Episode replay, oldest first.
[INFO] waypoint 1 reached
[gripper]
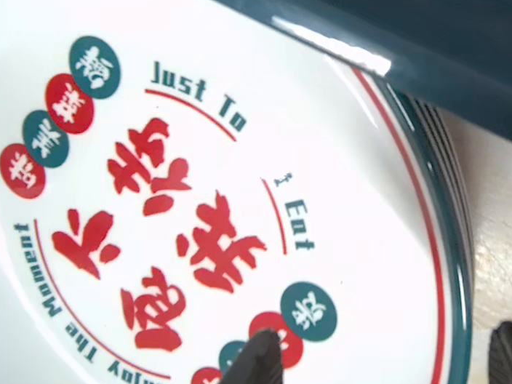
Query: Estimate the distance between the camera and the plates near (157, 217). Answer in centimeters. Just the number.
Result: 17.9
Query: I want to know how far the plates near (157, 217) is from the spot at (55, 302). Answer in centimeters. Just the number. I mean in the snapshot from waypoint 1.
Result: 6.1
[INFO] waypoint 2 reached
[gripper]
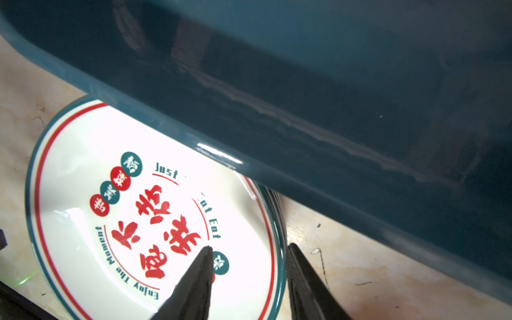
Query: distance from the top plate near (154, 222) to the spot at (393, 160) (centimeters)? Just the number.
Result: 18.1
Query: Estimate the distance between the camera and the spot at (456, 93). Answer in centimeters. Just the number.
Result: 10.8
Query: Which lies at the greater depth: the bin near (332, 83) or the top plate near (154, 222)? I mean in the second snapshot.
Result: top plate
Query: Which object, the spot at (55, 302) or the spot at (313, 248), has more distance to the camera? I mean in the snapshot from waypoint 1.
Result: spot at (55, 302)
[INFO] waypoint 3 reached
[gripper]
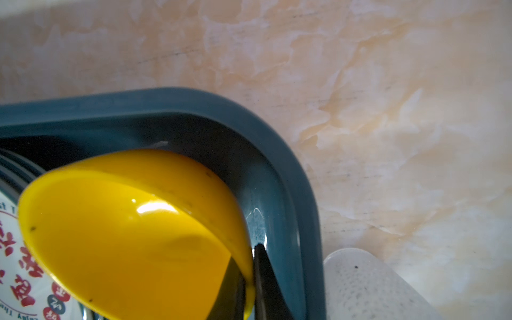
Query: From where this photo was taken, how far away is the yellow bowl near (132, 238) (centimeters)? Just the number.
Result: 11.8
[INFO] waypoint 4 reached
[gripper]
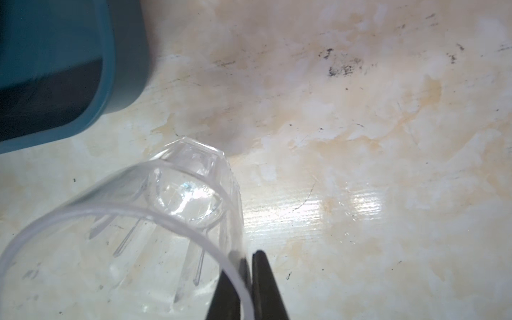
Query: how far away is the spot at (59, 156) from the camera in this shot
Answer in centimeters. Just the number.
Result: 23.8
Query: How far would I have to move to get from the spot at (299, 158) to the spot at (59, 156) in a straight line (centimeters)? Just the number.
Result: 23.8
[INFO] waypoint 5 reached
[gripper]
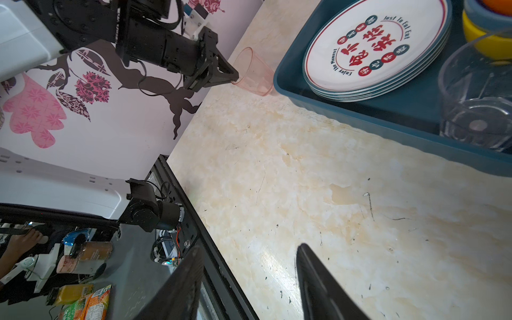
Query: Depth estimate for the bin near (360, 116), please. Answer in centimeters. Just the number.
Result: 22.2
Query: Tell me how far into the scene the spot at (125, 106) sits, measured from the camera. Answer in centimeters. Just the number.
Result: 59.2
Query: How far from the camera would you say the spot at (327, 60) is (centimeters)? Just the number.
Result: 34.1
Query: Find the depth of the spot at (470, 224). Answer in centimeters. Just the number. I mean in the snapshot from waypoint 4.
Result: 20.4
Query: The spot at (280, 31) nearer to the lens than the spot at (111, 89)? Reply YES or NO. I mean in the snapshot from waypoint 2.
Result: NO
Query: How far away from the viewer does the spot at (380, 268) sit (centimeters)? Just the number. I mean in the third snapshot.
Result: 11.6
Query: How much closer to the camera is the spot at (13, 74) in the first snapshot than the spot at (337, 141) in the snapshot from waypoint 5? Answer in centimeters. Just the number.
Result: 12.3
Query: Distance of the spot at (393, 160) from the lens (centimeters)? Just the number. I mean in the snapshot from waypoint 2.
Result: 12.0
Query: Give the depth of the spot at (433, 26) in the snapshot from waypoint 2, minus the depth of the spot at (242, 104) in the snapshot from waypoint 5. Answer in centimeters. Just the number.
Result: -40.1
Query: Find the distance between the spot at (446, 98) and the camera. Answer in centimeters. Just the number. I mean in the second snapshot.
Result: 10.9
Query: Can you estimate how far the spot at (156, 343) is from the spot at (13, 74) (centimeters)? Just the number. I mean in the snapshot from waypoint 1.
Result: 9.8
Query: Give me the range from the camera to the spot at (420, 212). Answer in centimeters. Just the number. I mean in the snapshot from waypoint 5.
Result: 21.1
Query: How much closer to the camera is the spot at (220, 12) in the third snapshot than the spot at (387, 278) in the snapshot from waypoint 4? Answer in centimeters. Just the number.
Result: 10.7
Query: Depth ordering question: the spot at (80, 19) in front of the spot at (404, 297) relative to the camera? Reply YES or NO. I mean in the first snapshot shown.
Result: NO
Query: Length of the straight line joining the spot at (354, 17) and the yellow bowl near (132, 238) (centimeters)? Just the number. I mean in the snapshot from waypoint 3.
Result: 19.2
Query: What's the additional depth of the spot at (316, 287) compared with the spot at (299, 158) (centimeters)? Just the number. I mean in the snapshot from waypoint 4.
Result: 3.1
